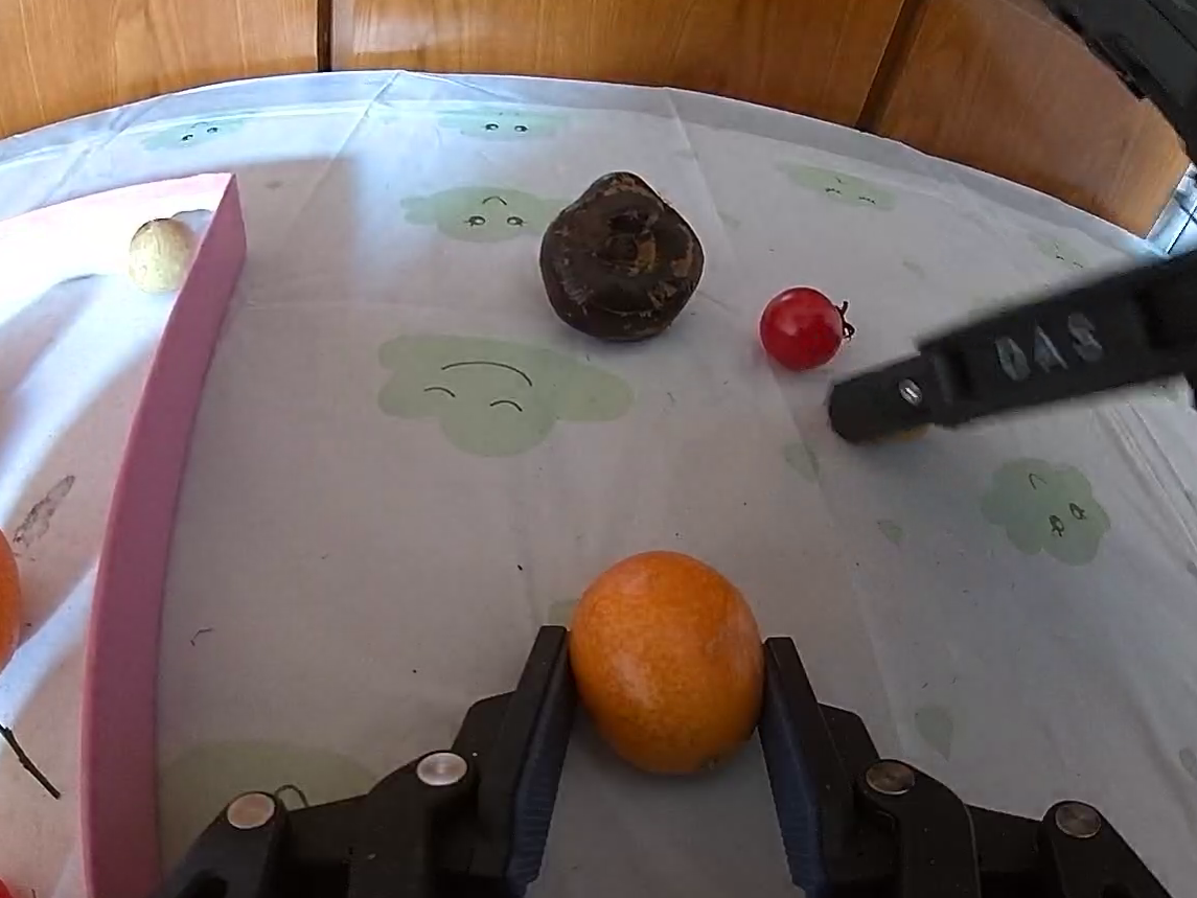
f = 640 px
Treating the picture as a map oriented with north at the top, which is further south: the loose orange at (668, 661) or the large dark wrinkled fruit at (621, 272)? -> the loose orange
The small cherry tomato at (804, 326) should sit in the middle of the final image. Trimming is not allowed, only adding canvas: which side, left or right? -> right
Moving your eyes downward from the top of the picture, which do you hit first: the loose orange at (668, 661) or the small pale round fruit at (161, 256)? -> the small pale round fruit
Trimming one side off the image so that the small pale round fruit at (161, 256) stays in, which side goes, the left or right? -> right
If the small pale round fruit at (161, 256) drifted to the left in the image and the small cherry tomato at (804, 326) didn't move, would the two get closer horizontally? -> no
